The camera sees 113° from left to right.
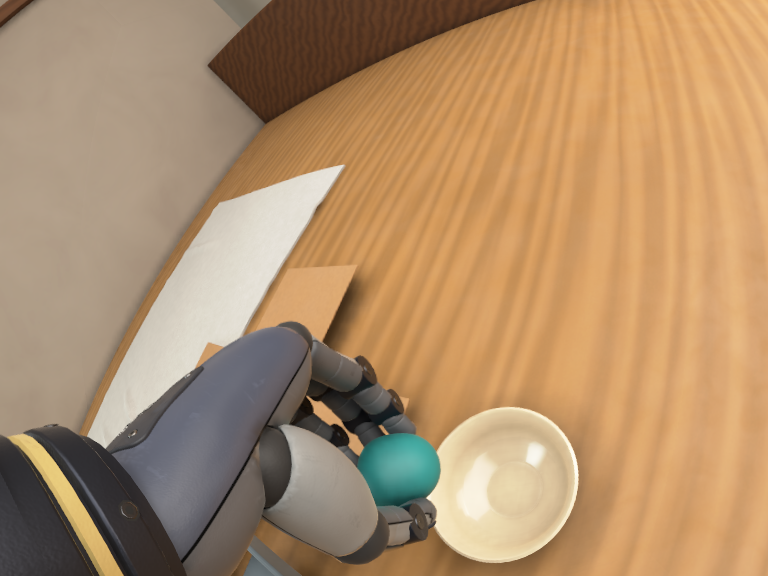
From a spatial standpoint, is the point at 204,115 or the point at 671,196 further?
the point at 204,115

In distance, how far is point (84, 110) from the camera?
40.64 inches

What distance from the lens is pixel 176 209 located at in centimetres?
135.6

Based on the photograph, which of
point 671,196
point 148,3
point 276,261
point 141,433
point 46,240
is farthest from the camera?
point 148,3

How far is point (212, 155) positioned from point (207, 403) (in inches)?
64.52

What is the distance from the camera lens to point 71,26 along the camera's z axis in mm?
913

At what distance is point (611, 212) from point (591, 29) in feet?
1.596

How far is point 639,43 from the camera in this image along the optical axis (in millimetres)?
445

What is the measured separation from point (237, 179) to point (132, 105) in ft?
1.846

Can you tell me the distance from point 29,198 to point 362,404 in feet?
4.792

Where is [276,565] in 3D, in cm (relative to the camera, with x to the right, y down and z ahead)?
(-9.0, 23.3, 26.0)

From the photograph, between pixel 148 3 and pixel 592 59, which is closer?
pixel 592 59

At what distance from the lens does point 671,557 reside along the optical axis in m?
0.160

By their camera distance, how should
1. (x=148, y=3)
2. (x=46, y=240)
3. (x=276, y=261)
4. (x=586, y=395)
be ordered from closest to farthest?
(x=586, y=395), (x=276, y=261), (x=46, y=240), (x=148, y=3)

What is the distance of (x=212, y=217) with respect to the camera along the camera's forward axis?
1203 mm

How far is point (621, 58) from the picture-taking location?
17.79 inches

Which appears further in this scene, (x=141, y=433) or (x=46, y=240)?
(x=46, y=240)

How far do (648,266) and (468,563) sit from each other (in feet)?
0.944

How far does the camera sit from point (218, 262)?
2.967 ft

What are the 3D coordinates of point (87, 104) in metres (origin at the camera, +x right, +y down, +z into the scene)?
(-1.104, -0.683, 1.037)

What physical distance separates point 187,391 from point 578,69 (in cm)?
66.3

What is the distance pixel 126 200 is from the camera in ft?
3.938

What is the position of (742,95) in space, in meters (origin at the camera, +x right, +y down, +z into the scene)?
(0.436, -0.234, 0.286)
